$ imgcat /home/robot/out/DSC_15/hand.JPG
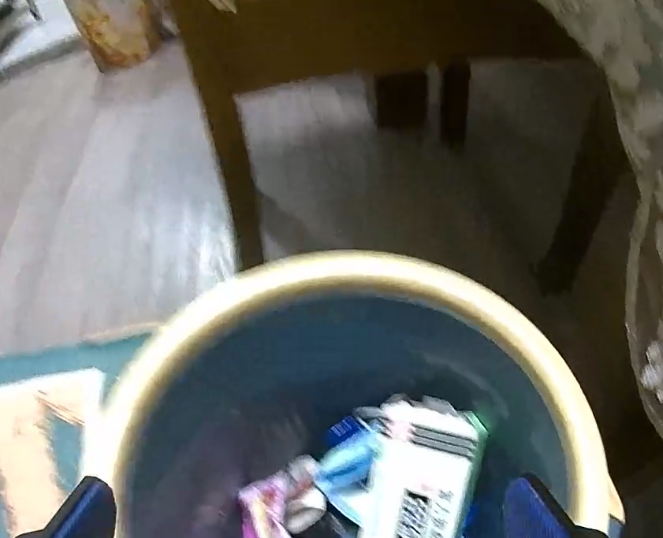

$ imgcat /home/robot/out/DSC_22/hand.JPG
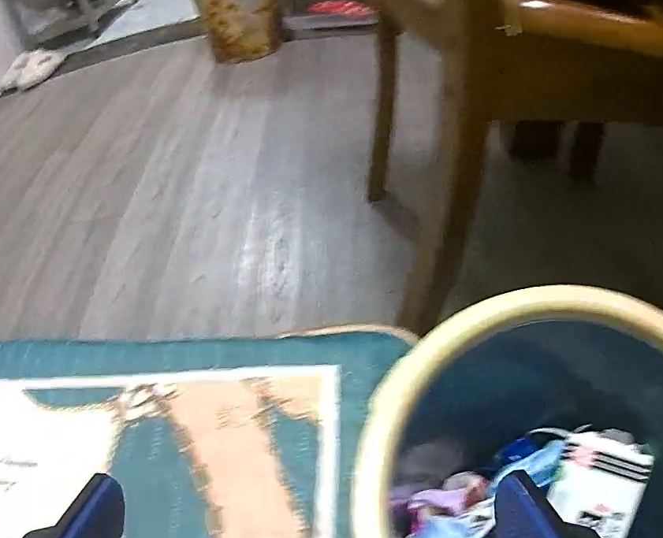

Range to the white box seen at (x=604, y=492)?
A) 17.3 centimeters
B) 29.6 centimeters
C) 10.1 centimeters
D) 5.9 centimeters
B
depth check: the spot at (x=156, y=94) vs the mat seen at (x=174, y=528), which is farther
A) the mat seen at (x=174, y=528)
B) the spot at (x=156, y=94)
B
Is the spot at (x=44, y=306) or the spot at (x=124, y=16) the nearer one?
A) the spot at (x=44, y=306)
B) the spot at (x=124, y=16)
A
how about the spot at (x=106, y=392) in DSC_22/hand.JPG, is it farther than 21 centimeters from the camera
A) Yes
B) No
A
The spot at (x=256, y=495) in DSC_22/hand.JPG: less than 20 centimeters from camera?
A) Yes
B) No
B
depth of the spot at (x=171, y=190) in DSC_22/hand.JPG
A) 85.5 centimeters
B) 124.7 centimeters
A
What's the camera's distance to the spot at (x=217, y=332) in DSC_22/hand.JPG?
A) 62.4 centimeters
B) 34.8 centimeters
A
